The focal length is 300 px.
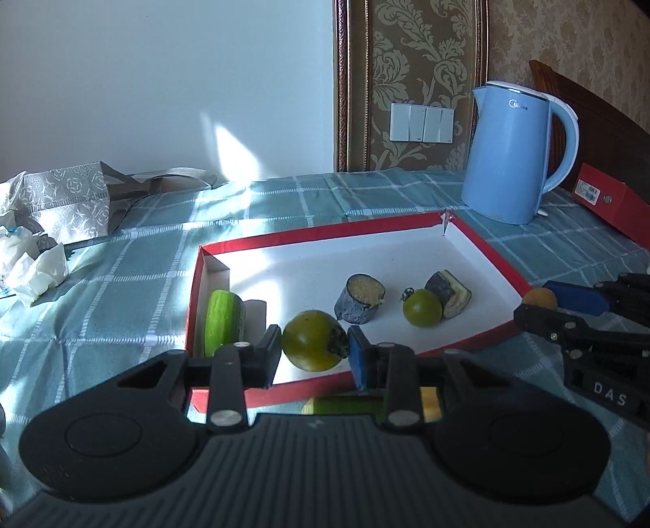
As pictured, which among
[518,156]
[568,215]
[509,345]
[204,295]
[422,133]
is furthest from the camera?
[422,133]

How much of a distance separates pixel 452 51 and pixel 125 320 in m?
0.813

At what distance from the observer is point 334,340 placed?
0.137 m

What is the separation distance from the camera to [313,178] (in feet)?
1.866

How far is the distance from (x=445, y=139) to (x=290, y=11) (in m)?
0.476

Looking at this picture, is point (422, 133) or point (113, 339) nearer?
point (113, 339)

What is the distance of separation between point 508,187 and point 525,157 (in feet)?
0.196

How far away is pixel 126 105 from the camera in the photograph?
55.0 cm

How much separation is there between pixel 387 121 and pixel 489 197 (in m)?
0.303

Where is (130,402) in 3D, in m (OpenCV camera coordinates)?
(-0.045, 0.036, 0.058)

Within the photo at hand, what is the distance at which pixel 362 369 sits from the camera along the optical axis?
104mm

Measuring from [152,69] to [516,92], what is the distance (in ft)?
2.377

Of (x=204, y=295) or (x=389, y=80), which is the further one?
(x=389, y=80)

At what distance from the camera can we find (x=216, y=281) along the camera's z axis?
31.7cm

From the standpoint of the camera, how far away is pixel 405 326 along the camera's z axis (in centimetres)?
25.8

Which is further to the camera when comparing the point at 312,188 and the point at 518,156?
the point at 312,188

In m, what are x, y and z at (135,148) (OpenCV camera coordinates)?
(-0.441, -0.270, 0.614)

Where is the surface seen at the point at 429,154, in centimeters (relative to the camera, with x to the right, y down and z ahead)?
(28.3, -25.5, 68.3)

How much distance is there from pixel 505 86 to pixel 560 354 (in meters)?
0.388

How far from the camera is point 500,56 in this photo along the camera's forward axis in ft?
1.963

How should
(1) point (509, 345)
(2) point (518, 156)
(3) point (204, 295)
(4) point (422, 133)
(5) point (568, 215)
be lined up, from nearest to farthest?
1. (1) point (509, 345)
2. (3) point (204, 295)
3. (2) point (518, 156)
4. (5) point (568, 215)
5. (4) point (422, 133)

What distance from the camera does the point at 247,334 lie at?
0.830ft

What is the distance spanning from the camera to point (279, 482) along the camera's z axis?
4.2cm
